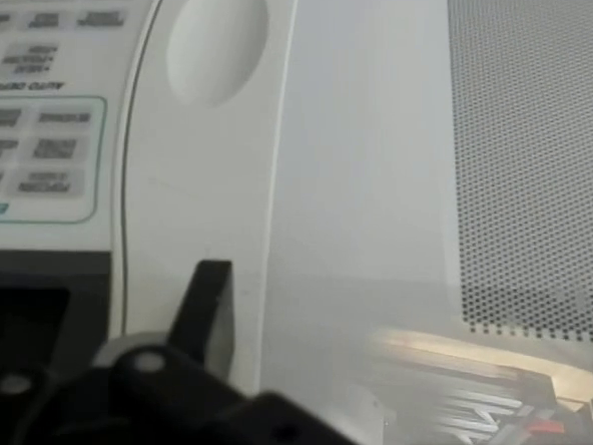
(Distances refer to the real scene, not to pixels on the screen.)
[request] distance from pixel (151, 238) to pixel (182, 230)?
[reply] 8 millimeters
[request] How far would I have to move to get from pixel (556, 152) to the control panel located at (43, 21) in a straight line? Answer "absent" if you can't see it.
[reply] 171 millimeters
